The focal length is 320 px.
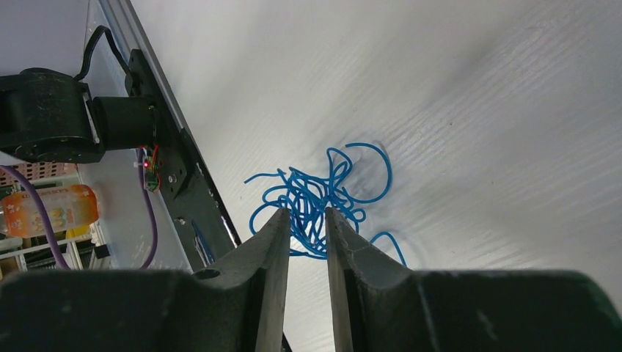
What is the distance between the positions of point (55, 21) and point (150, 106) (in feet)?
1.158

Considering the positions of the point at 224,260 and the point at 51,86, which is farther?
the point at 51,86

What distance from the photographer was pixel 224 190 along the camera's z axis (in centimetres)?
32.4

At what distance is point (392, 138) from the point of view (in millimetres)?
183

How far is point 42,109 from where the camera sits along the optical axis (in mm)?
293

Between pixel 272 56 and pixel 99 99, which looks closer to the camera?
pixel 272 56

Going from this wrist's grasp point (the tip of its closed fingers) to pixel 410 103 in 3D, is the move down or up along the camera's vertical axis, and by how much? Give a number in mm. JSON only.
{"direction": "up", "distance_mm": 57}

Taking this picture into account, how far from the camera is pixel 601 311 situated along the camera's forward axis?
0.032 metres

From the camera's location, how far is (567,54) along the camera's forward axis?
12.4cm

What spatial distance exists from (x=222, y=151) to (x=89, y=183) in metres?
0.611

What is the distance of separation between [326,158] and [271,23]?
0.111m

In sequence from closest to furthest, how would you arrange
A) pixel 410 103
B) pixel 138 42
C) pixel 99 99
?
1. pixel 410 103
2. pixel 99 99
3. pixel 138 42

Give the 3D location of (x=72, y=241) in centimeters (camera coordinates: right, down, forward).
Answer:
(-238.2, 65.1, 316.3)

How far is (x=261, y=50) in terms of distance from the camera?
0.249 meters

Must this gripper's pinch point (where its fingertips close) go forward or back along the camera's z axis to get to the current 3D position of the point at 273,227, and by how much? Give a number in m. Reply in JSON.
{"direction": "back", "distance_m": 0.037}

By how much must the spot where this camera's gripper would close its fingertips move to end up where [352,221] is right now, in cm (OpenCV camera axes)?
(3.0, 1.2, 5.9)

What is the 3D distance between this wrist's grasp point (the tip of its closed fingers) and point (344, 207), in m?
0.063

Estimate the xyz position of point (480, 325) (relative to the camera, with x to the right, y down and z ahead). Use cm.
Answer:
(1.7, 1.4, 3.0)

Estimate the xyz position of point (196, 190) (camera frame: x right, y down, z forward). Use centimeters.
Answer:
(-12.8, 1.5, 35.9)

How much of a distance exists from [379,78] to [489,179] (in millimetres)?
80

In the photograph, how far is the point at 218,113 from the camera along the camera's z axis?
12.16 inches

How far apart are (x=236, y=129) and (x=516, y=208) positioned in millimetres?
225

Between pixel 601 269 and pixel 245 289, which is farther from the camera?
pixel 601 269

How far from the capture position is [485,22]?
0.464 feet

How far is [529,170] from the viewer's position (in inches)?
5.45

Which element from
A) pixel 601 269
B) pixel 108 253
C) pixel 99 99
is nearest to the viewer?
pixel 601 269
